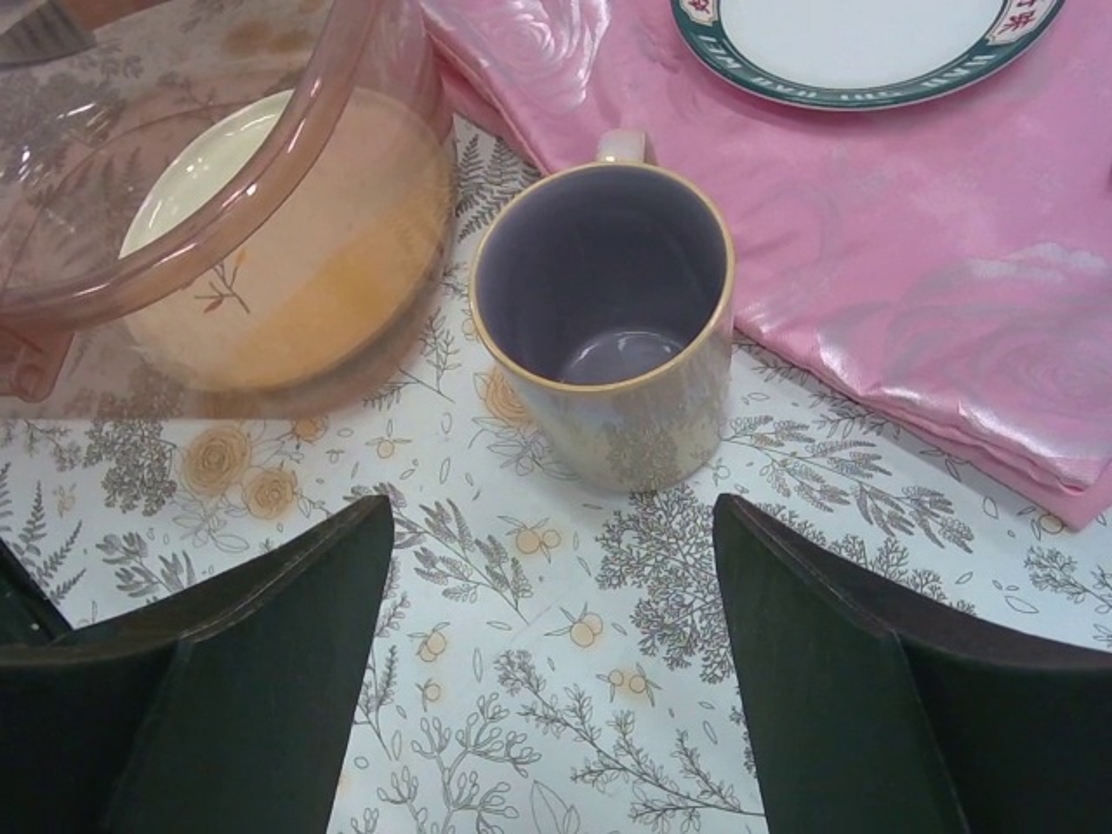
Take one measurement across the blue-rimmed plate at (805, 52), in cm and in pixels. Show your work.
Physical span ~ 15.1 cm
Opposite edges: (697, 54), (1019, 54)
Apparent span = 1019 - 697 = 322 px
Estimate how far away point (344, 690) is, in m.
0.12
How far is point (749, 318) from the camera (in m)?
0.30
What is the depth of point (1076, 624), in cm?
25.3
